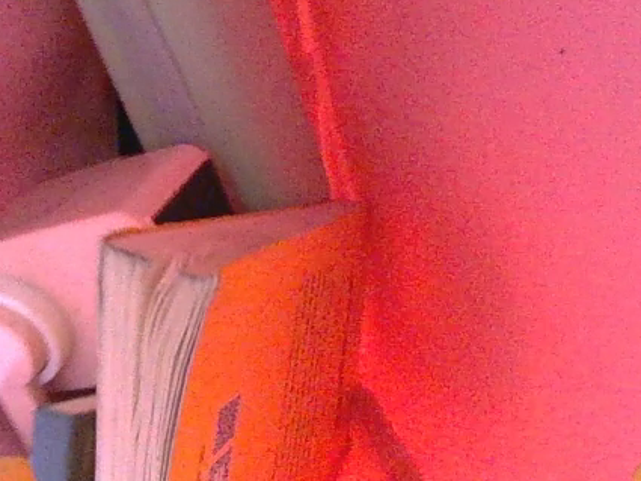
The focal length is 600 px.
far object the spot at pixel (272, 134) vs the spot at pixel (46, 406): the spot at pixel (272, 134)
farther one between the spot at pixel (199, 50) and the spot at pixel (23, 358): the spot at pixel (199, 50)
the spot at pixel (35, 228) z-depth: 5.8 inches
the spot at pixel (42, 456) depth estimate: 5.6 inches
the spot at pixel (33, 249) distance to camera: 5.8 inches
